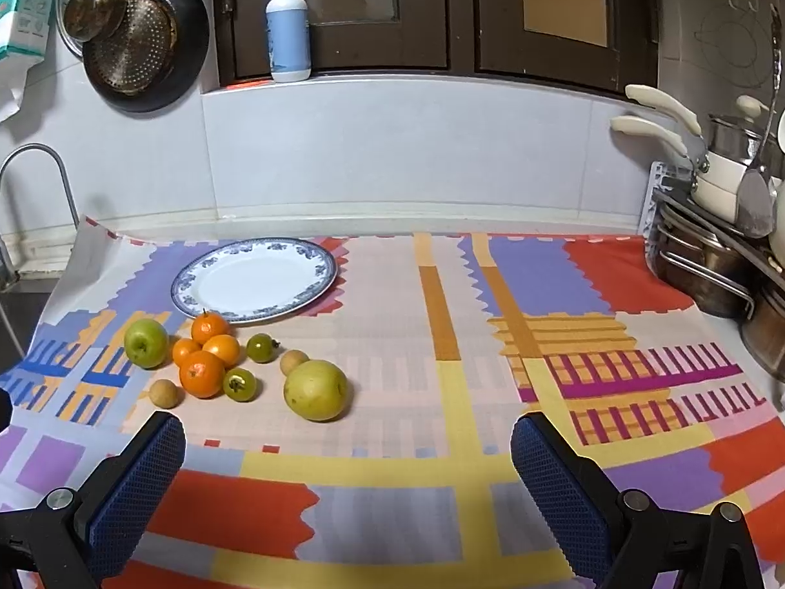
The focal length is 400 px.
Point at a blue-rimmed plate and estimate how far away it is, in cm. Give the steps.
Location: (251, 280)
Edge pixels: (171, 294), (336, 267)
Apparent size = sqrt((336 - 171)^2 + (294 - 267)^2) = 167 px
Actual size: about 21.7 cm
Distance from the camera = focal length * actual size / apparent size = 400 * 21.7 / 167 = 52.0 cm
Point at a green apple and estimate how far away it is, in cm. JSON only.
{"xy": [147, 342], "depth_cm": 35.0}
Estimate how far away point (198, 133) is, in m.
0.537
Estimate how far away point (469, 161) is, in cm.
53.8
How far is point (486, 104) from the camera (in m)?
0.490
